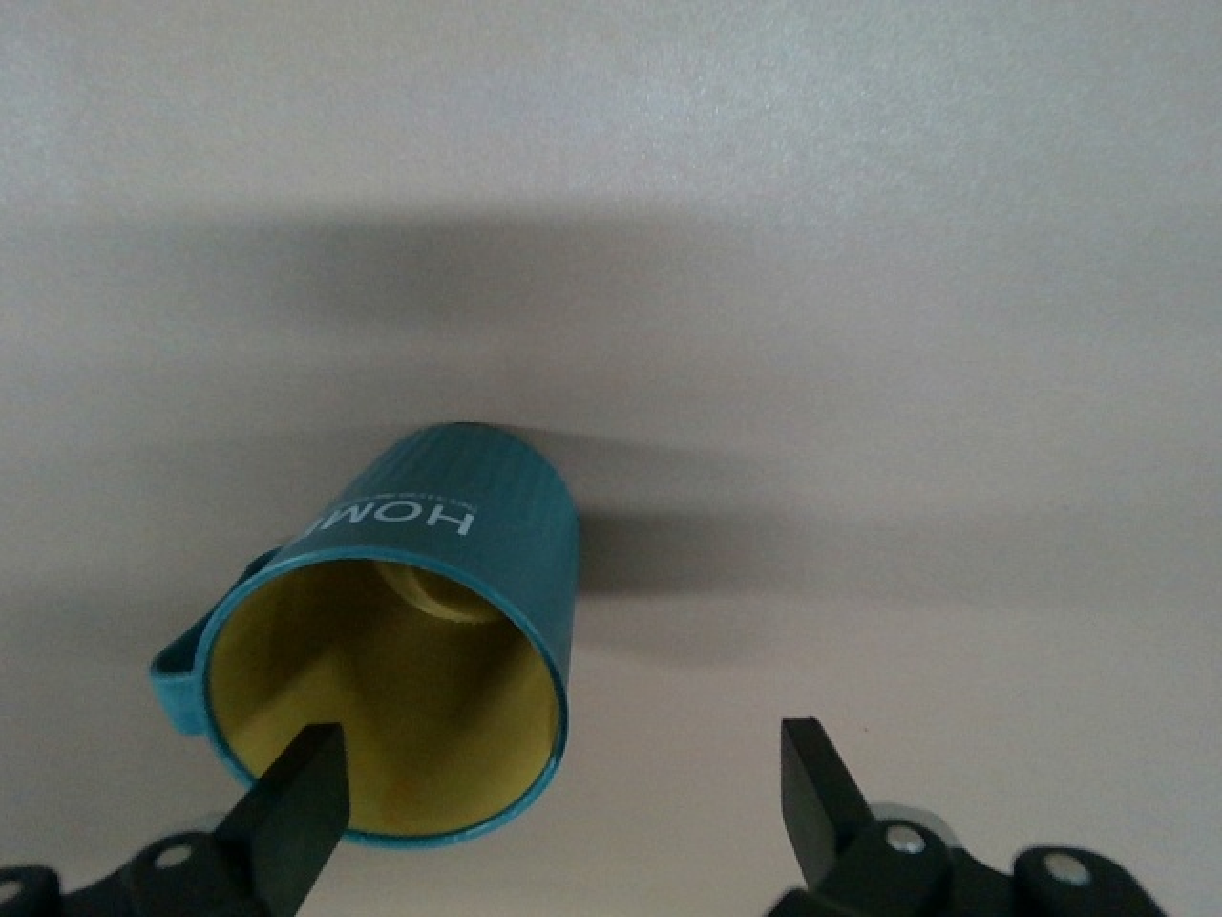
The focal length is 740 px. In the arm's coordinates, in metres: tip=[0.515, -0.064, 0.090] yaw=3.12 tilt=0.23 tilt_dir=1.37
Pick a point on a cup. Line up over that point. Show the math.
Cup: pixel (449, 554)
Spot straight below the gripper: (568, 722)
Error right in the picture ≈ -0.025 m
Error up in the picture ≈ 0.039 m
Picture right, in the arm's axes = (cos(yaw), sin(yaw)) = (cos(3.12), sin(3.12)) = (-1.000, 0.022)
Picture up, in the arm's axes = (-sin(yaw), cos(yaw)) = (-0.022, -1.000)
Move = error right * picture right + error up * picture up = -0.025 * (-1.000, 0.022) + 0.039 * (-0.022, -1.000) = (0.024, -0.040) m
New position = tip + move = (0.515, -0.064) + (0.024, -0.040) = (0.539, -0.104) m
Length of the move = sqrt(0.024^2 + (-0.040)^2) = 0.047 m
Lined up before moving (within 0.02 m)? 0.047 >= 0.02, so no
